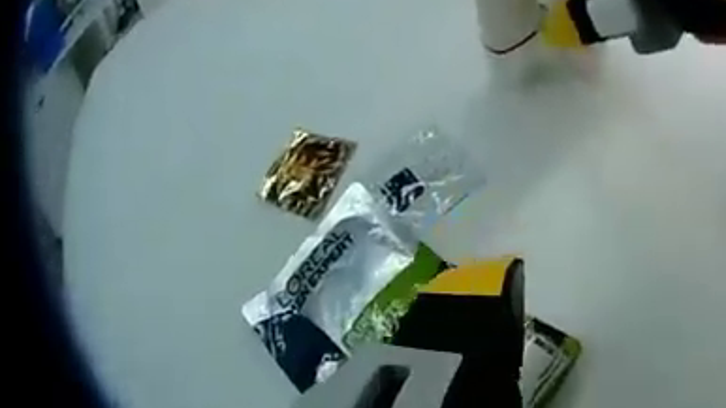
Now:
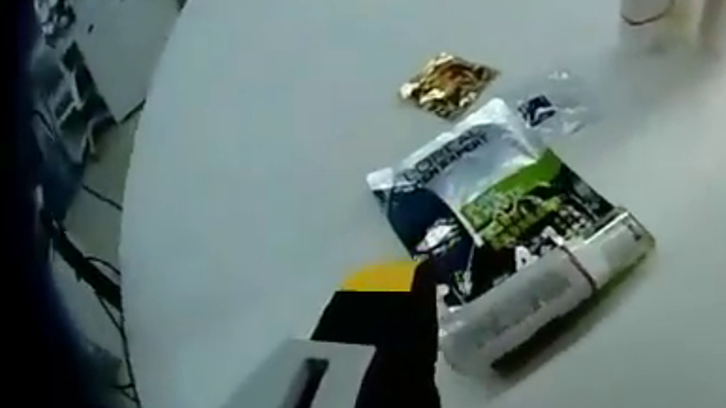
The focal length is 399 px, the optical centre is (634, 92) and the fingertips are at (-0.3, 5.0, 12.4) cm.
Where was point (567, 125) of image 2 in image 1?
[440, 202]
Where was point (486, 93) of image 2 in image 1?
[344, 176]
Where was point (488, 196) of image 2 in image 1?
[366, 318]
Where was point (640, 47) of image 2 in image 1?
[510, 82]
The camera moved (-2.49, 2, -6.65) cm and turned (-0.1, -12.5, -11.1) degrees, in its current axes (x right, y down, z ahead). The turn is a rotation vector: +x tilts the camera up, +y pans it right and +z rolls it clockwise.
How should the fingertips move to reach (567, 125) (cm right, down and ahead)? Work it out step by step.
Same point in image 1: (440, 202)
Lens distortion: too large to triangulate
Depth by eye ≈ 28.4 cm
Right of the camera = (x − centre x) × depth / focal length = (567 − 634) × 28.4 / 399 = -4.8 cm
Down from the camera = (y − centre y) × depth / focal length = (125 − 92) × 28.4 / 399 = 2.3 cm
Offset = (right, down, depth) − fingertips = (-4.8, 2.3, 28.4) − (-0.3, 5.0, 12.4) = (-4.5, -2.7, 16.0) cm
Between the fingers? no
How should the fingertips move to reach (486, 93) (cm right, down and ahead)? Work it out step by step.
Same point in image 1: (344, 176)
Lens distortion: too large to triangulate
Depth by eye ≈ 30.0 cm
Right of the camera ≈ -11.7 cm
Down from the camera ≈ 0.1 cm
Offset = (right, down, depth) − fingertips = (-11.7, 0.1, 30.0) − (-0.3, 5.0, 12.4) = (-11.4, -4.9, 17.6) cm
Between the fingers? no
